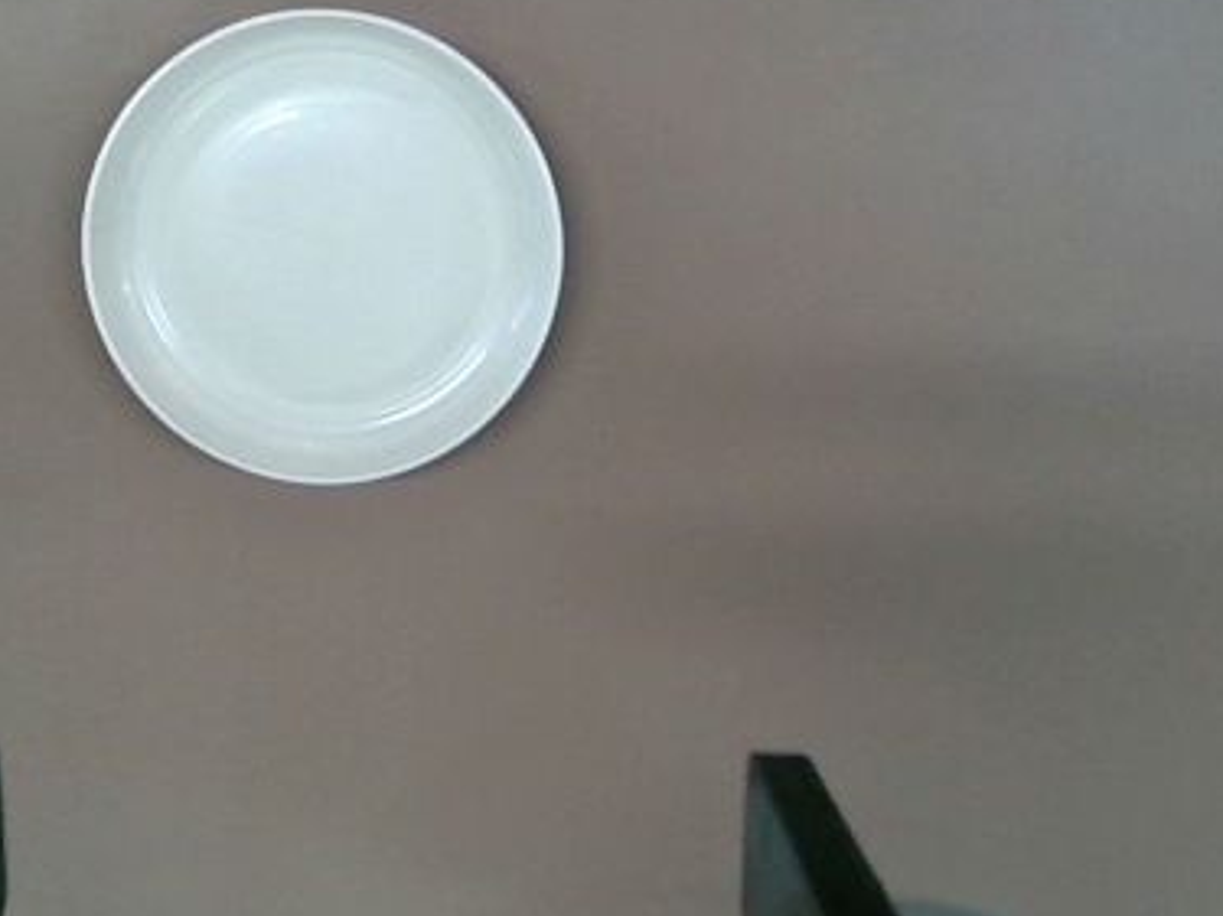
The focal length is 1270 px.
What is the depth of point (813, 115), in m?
0.536
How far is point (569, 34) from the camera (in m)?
0.531
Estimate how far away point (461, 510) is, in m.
0.568
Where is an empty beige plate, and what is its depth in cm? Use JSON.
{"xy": [324, 249], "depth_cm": 54.3}
